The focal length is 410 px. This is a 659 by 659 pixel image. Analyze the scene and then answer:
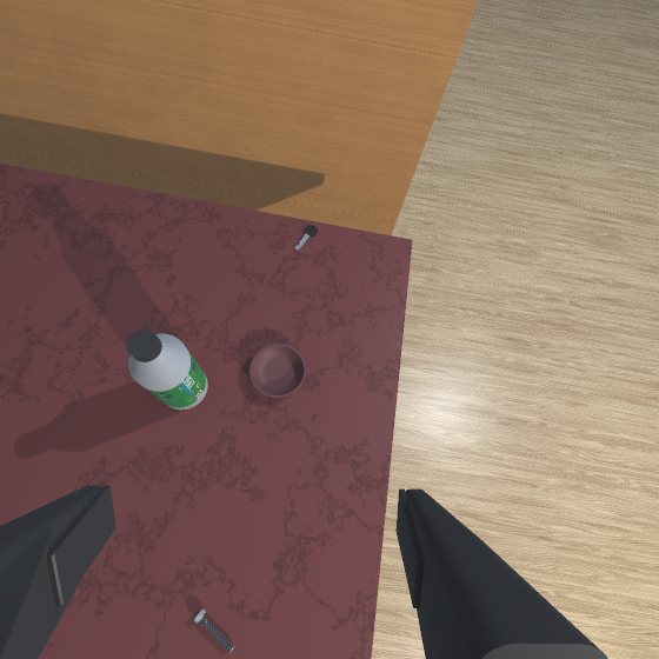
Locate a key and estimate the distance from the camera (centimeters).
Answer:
[308,233], 66.3 centimeters

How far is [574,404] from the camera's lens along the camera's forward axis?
1583mm

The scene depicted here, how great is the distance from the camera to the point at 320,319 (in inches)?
24.01

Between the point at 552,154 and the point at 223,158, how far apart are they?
1889 mm

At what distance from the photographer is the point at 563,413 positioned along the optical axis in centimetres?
156.5

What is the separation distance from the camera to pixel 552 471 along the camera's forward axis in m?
1.477

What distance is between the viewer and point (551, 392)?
5.230ft

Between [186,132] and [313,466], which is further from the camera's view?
[186,132]

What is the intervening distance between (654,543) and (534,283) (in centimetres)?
103.7

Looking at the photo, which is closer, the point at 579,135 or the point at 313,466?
the point at 313,466

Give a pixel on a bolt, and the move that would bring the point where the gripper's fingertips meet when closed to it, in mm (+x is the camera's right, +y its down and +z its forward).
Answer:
(213, 630), offset (-108, 283, 342)

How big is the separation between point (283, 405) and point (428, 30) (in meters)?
0.591

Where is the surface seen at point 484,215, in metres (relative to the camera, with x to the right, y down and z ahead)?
(0.722, -0.530, 1.905)

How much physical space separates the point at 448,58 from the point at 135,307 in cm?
61.4

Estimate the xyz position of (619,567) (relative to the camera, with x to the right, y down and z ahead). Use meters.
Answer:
(0.974, 0.800, 1.372)

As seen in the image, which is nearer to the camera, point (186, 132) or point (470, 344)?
point (186, 132)

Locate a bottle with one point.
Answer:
(166, 368)

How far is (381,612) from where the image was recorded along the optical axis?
1268mm

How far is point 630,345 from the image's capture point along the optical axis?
1.703m

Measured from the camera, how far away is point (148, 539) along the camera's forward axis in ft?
1.583

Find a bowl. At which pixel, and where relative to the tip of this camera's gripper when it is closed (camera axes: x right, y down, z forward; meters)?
[278, 371], offset (-0.053, 0.012, 0.465)
